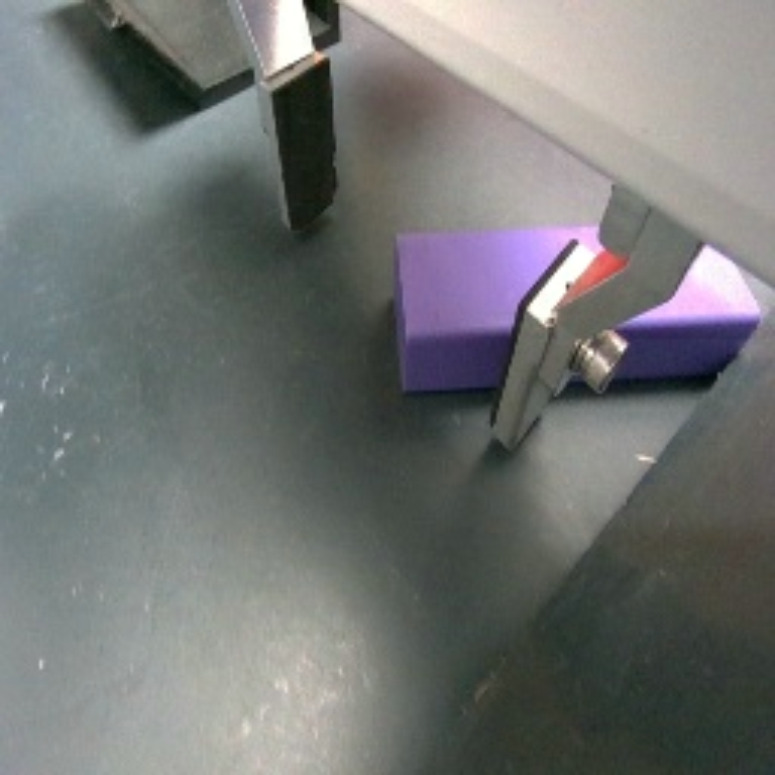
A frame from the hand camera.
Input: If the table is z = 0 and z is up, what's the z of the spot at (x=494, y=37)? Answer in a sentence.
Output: Its height is 0.082 m.
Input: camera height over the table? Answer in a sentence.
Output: The camera is at 0.115 m.
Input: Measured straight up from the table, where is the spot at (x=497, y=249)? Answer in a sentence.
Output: It's 0.020 m up.
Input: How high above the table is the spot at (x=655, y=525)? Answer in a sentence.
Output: It's 0.016 m up.
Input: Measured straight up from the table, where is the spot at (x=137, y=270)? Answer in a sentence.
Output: It's 0.000 m up.
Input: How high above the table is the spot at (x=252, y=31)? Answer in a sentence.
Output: It's 0.049 m up.
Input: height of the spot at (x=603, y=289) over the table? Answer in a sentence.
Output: Its height is 0.048 m.
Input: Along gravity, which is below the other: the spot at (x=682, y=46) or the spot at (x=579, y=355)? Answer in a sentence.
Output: The spot at (x=579, y=355) is lower.
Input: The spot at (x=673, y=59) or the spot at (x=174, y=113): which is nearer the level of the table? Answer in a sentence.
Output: It's the spot at (x=174, y=113).
